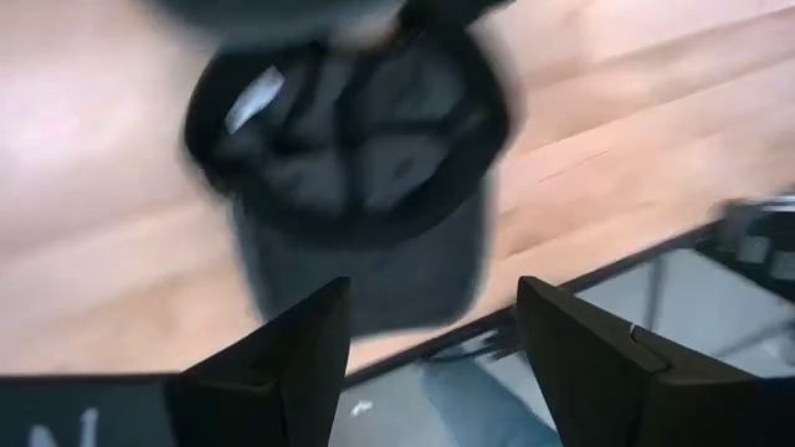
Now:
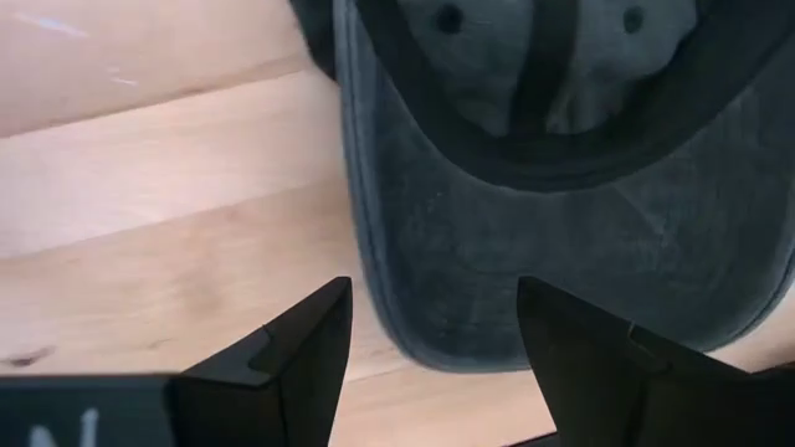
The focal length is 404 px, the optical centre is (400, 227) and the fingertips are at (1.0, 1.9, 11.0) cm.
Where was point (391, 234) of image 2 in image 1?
[270, 279]
